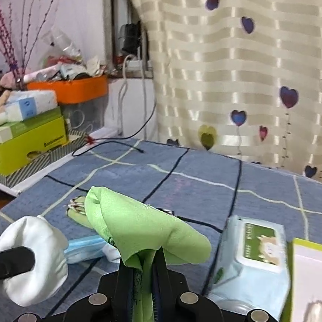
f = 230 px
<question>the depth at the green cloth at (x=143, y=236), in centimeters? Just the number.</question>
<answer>10.3</answer>
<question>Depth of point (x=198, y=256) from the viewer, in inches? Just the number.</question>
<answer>5.2</answer>
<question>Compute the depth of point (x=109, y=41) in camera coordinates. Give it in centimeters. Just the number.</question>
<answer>76.6</answer>
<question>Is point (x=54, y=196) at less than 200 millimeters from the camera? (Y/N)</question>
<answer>N</answer>
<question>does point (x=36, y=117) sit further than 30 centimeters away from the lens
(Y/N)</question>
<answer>Y</answer>
